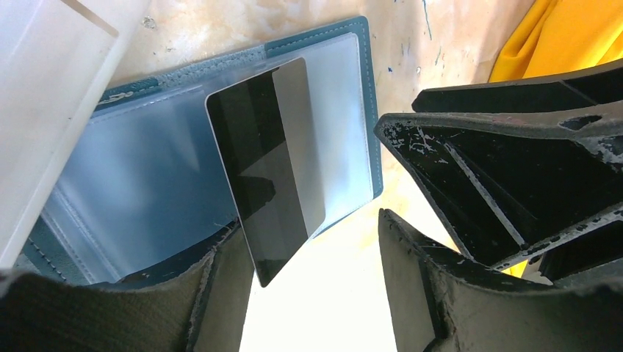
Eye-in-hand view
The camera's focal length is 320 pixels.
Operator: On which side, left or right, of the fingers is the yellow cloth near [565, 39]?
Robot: right
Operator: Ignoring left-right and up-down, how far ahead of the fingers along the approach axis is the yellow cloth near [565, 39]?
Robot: ~5 inches
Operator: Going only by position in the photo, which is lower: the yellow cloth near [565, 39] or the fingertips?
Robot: the fingertips
